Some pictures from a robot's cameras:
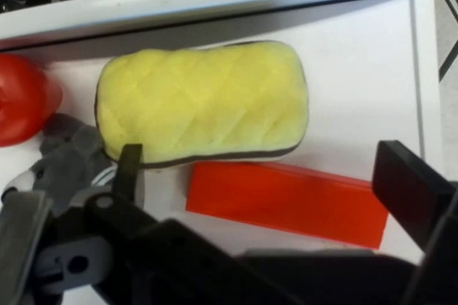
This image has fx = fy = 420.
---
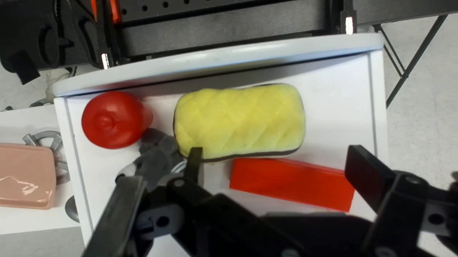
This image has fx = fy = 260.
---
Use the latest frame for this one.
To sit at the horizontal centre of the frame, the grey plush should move right.
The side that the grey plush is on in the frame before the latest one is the left.
